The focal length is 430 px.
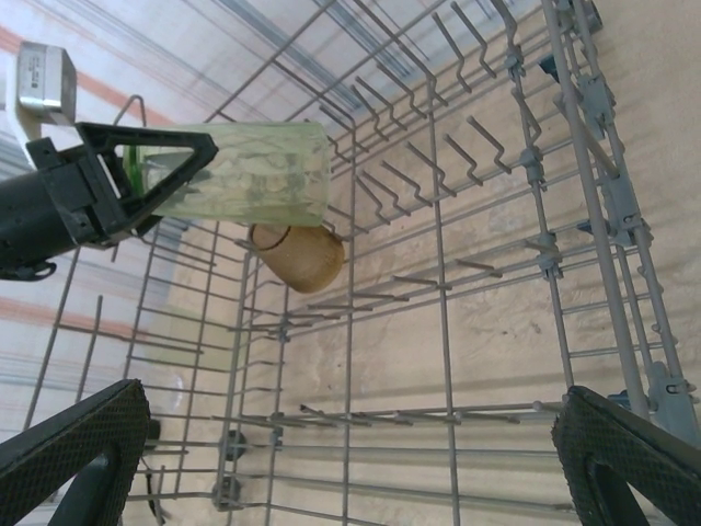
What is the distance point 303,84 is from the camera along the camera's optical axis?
61.3 centimetres

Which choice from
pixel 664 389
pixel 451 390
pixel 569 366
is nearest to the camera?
pixel 664 389

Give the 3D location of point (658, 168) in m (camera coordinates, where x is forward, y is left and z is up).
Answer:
(0.301, -0.219, 0.065)

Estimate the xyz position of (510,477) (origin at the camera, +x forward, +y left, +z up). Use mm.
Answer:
(305, -116, -155)

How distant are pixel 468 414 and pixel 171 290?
733 millimetres

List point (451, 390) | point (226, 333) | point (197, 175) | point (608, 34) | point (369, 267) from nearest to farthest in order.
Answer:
point (197, 175), point (451, 390), point (608, 34), point (369, 267), point (226, 333)

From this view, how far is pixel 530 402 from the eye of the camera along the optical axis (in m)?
0.313

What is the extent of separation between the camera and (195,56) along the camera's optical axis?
0.574 metres

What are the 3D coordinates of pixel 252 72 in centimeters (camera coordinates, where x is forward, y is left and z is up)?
(59.3, 13.2, 25.9)

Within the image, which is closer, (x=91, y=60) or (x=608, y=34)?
(x=608, y=34)

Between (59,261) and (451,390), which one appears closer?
(451,390)

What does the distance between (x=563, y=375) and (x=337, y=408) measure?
23.0 cm

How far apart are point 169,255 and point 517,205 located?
79.7cm

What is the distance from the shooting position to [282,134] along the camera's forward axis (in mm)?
315

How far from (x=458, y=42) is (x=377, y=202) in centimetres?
21.5

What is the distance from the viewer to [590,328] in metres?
0.299

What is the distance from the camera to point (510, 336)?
0.339 meters

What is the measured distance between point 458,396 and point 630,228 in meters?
0.191

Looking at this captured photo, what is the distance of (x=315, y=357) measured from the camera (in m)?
0.498

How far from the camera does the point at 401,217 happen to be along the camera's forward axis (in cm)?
46.9

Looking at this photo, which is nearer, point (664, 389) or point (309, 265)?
point (664, 389)

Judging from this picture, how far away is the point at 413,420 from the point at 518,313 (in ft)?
0.393

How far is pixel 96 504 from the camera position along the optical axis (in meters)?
0.082
